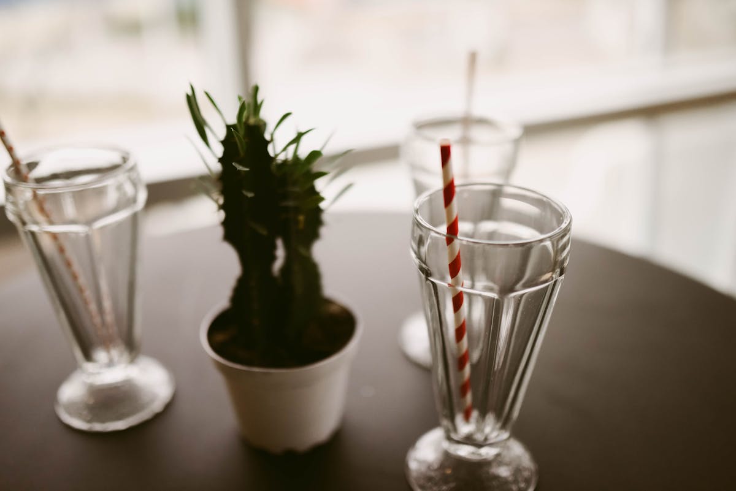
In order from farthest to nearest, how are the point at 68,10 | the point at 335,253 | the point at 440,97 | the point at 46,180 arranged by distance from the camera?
the point at 440,97 → the point at 68,10 → the point at 335,253 → the point at 46,180

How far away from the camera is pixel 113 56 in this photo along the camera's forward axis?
171cm

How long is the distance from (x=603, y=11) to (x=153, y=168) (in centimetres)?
154

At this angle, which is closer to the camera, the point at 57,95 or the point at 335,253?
the point at 335,253

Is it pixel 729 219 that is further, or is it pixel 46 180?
pixel 729 219

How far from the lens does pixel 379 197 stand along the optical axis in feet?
6.89

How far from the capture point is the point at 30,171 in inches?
25.9

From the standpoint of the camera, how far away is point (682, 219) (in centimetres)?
242

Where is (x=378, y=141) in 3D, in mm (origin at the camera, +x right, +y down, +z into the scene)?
(29, -280, 1819)

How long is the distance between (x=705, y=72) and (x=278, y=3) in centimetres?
150

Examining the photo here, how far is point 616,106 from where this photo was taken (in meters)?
2.12

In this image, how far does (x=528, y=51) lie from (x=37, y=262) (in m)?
1.88

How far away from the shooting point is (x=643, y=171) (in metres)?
2.39

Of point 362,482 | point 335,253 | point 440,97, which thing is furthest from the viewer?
point 440,97

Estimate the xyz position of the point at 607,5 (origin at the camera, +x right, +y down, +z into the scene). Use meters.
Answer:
(0.79, -0.79, 2.21)

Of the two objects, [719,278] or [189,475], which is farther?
[719,278]

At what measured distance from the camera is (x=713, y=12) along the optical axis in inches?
92.8

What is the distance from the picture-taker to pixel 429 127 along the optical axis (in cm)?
81

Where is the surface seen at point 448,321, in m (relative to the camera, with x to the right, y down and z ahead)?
(0.06, 0.06, 0.54)

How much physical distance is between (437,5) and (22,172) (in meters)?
1.60

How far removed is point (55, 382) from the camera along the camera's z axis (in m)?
0.71

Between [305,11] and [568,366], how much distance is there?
145 cm

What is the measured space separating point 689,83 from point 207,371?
6.82 ft
